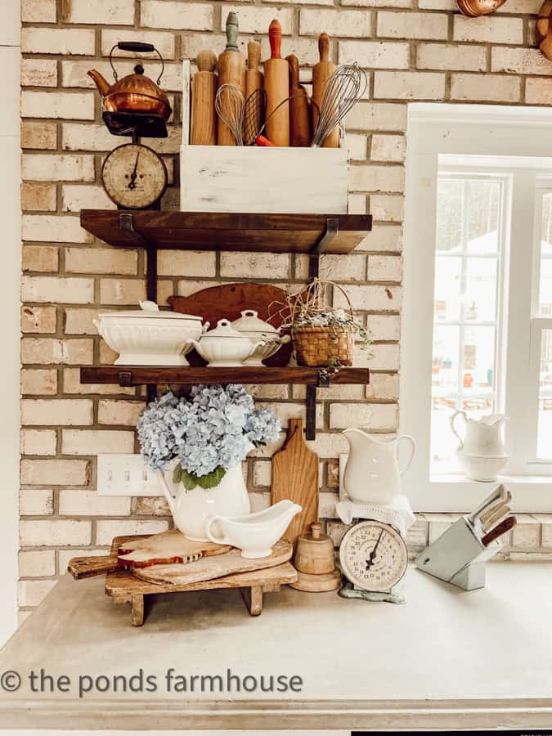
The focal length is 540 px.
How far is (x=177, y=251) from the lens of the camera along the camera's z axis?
1.53 m

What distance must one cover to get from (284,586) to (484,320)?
1.04 metres

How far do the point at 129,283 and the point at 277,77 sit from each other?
659 mm

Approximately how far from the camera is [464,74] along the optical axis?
1.56m

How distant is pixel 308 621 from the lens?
3.94ft

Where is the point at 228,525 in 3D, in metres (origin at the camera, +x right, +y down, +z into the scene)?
(-0.11, 0.36, 1.24)

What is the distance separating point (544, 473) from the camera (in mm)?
1754

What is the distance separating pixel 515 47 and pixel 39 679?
1.95 metres

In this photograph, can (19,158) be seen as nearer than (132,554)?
No

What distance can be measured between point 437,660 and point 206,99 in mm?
1350

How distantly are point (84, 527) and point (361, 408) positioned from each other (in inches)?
33.4

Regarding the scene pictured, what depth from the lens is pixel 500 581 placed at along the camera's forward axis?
1.45 metres

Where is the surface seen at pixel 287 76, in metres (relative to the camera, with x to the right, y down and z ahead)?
(0.03, -0.72, 1.34)

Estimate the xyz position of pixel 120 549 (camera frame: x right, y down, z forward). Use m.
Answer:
(-0.36, 0.42, 1.26)

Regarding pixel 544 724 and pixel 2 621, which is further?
pixel 2 621

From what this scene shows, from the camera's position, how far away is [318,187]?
1.29 m

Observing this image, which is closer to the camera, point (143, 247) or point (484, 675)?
point (484, 675)

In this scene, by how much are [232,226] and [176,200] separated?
369mm

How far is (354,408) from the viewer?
5.15 ft

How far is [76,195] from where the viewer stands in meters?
1.52

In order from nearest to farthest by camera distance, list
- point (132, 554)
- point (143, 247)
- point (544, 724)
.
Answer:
point (544, 724), point (132, 554), point (143, 247)

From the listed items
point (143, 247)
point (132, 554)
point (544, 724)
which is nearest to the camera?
point (544, 724)

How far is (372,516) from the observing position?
1.36 metres
